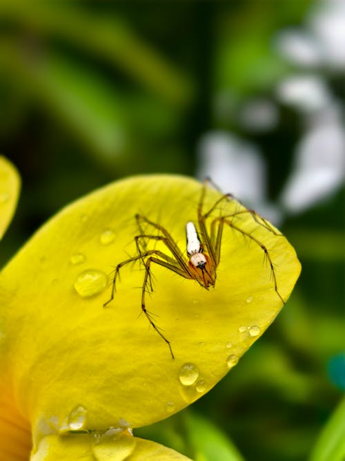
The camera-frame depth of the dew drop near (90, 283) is 11cm.
